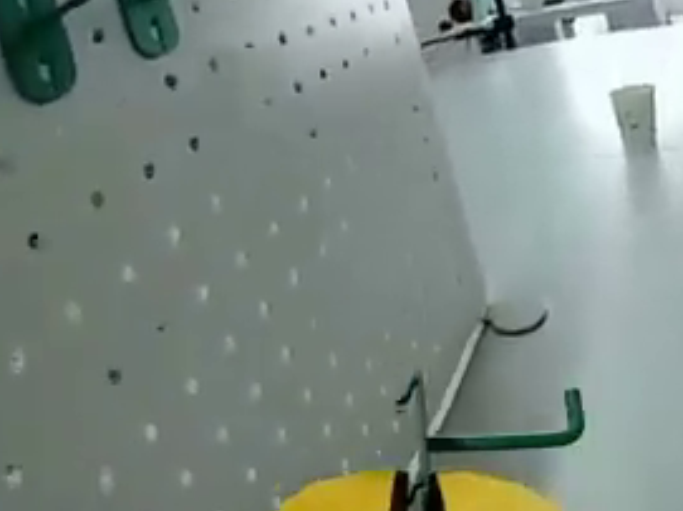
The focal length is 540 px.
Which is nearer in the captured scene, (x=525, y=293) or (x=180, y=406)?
(x=180, y=406)

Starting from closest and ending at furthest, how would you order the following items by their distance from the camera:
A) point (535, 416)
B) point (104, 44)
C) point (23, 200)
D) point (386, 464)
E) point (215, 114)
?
point (23, 200) → point (104, 44) → point (215, 114) → point (386, 464) → point (535, 416)

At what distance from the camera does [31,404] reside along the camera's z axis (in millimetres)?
138

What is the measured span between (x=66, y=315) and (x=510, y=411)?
0.307 meters

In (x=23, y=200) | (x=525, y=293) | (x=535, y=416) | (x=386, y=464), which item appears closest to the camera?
(x=23, y=200)

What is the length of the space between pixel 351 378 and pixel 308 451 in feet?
0.166

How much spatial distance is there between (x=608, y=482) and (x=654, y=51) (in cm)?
128.1

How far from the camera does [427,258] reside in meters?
0.375

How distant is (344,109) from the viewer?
0.288 meters

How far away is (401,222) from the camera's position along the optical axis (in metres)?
0.345

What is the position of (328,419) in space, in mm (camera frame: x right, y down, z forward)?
(-8, 84, 265)

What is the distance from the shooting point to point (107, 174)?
0.543ft

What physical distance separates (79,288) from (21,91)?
6.4 centimetres

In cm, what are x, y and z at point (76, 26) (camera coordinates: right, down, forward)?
(-9.1, -7.3, 15.1)

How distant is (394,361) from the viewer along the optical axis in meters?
0.327

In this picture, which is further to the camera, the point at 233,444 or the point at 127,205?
the point at 233,444

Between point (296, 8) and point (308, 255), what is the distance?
0.413 ft

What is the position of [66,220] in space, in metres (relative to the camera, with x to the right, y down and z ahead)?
(-0.087, -0.010, 0.152)

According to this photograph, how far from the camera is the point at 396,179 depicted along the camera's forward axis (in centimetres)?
33.9

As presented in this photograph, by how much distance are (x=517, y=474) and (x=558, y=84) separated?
3.459 feet

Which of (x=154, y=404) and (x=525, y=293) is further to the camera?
(x=525, y=293)

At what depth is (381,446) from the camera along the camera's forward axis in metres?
0.309

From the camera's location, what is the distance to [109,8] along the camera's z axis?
161mm
